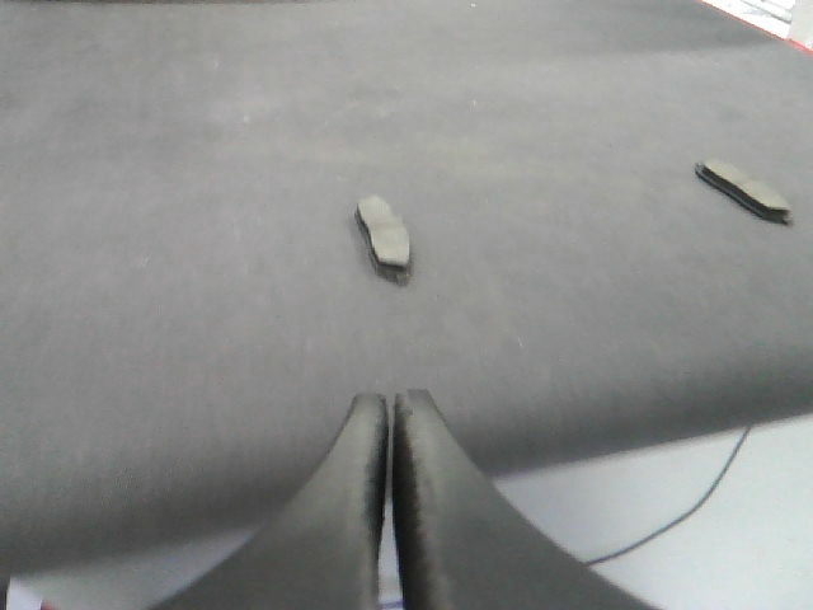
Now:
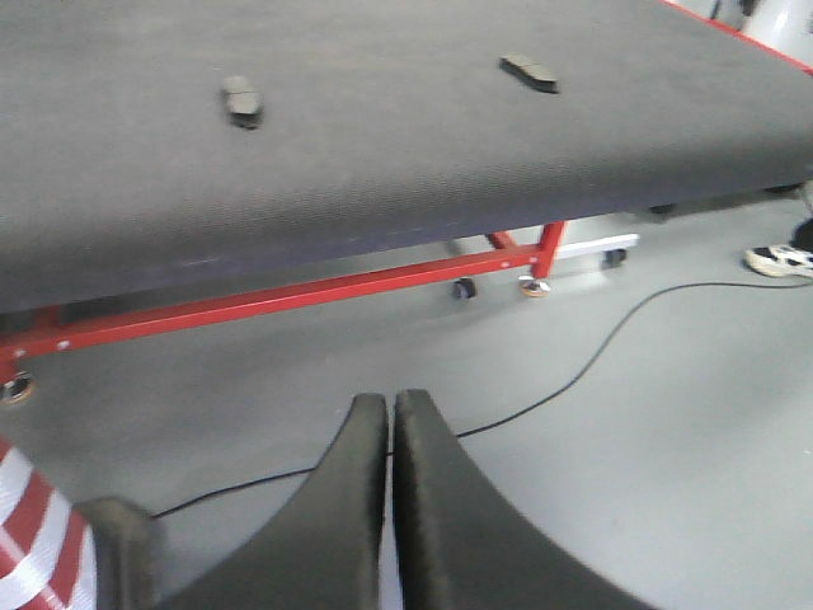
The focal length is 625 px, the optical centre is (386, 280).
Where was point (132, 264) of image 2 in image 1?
[256, 519]
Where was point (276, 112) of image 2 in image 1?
[430, 253]
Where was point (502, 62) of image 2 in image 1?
[703, 173]
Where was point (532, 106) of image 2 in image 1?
[765, 245]
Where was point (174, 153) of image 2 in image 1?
[308, 327]
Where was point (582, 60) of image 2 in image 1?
[799, 168]
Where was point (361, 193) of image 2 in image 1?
[572, 403]
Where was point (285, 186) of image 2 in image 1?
[466, 391]
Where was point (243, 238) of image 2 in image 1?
hidden
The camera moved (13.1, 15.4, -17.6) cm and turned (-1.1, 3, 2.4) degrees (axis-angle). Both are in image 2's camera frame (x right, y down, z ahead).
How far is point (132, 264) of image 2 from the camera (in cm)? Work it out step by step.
Same point in image 1: (256, 519)
Lens distortion: small
Without the rotation = (256, 519) rotated by (1.1, -3, -2.4) degrees = (233, 514)
Parallax in y = 514 − 264 = 250 px
Pixels from centre = 514 − 280 = 234 px
Depth = (focal length × move down − pixels from centre × move ahead) ÷ parallax = (625 × 15.4 − 234 × (-17.6)) ÷ 250 = (9625 − (-4118.4)) ÷ 250 = 13743.4 ÷ 250 = 55.0 cm
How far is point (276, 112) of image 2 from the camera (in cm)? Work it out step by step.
Same point in image 1: (430, 253)
Lens distortion: small
Without the rotation = (430, 253) rotated by (1.1, -3, -2.4) degrees = (396, 240)
Parallax in y = 240 − 112 = 128 px
Pixels from centre = 240 − 280 = -40 px
Depth = (focal length × move down − pixels from centre × move ahead) ÷ parallax = (625 × 15.4 − (-40) × (-17.6)) ÷ 128 = (9625 − 704) ÷ 128 = 8921 ÷ 128 = 69.7 cm
